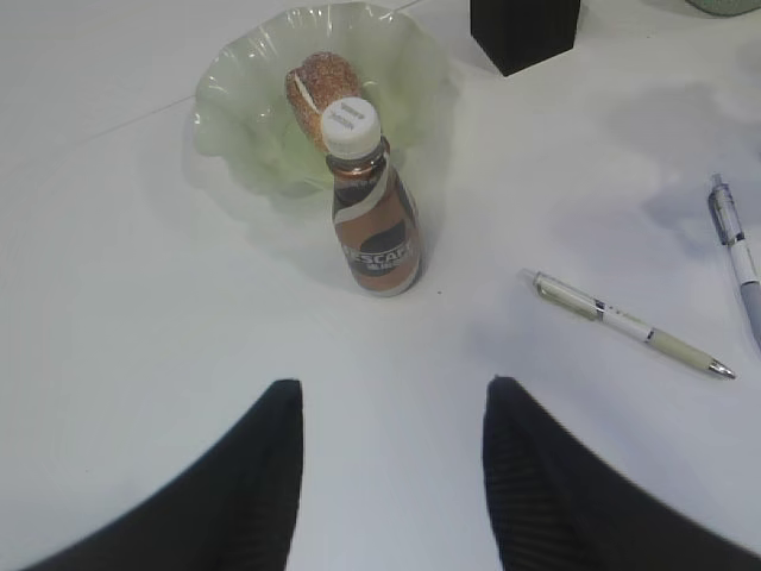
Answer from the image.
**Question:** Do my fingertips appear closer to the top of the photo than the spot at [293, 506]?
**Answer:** Yes.

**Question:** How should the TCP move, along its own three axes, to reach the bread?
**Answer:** Roughly 5.0 cm to the left, 4.5 cm up and 39.9 cm forward.

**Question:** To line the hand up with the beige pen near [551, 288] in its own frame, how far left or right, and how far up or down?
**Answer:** To center the beige pen near [551, 288] on the tool axis, the gripper moves 11.6 cm to the right and 9.1 cm down.

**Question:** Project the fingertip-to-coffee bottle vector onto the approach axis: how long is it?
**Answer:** 24.1 cm forward.

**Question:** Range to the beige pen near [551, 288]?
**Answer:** Somewhere near 41.7 cm.

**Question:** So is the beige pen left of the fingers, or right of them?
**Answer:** The answer is right.

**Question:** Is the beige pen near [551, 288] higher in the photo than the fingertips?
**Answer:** Yes.

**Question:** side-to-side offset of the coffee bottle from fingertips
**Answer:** Close to 0.9 cm to the left.

